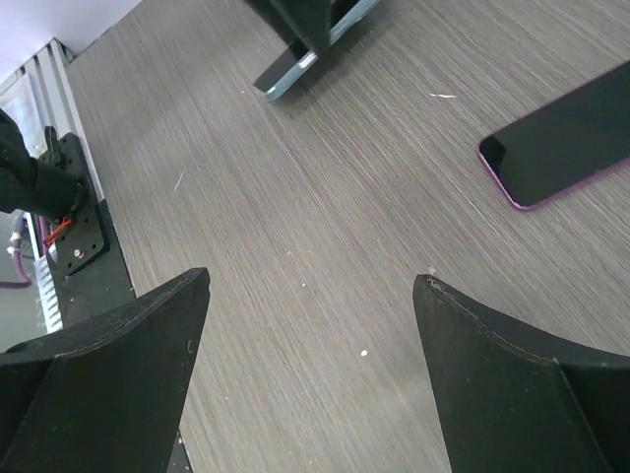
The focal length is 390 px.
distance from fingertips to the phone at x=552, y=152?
9.8 inches
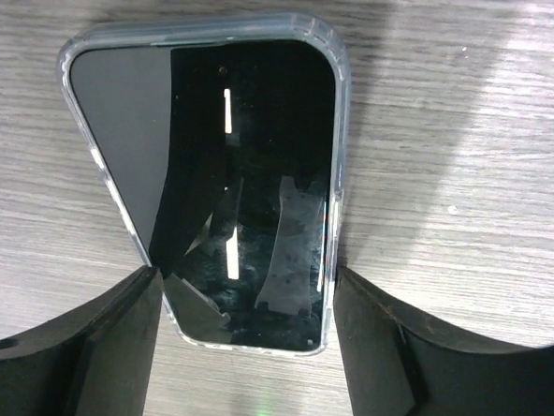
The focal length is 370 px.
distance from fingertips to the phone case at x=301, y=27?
3.6 inches
